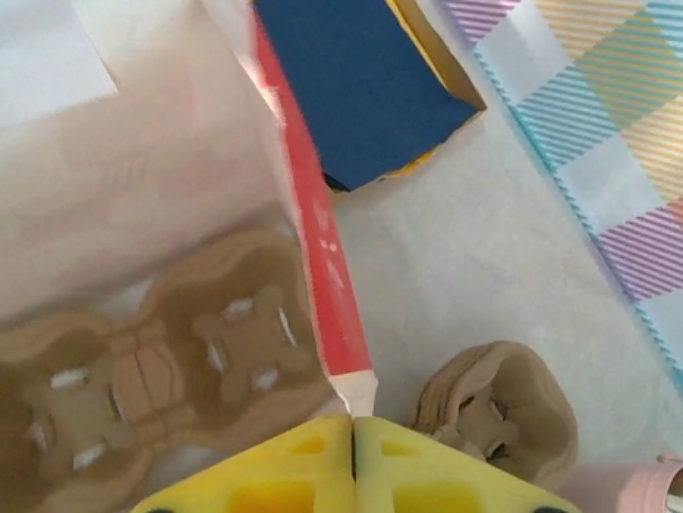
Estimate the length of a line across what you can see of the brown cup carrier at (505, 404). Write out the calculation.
Physical size: about 11.3 cm
Edges: (437, 372), (576, 437)
Size in pixels = sqrt((576 - 437)^2 + (437 - 372)^2) = 153 px
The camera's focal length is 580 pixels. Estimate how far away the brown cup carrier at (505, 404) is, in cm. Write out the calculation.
Distance from the camera = focal length * physical size / size in pixels = 580 * 11.3 / 153 = 42.8 cm
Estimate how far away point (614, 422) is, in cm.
55.9
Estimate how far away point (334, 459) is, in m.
0.075
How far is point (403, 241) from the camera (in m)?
0.526
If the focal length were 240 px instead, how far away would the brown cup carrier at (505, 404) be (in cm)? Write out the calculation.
Distance from the camera = focal length * physical size / size in pixels = 240 * 11.3 / 153 = 17.7 cm
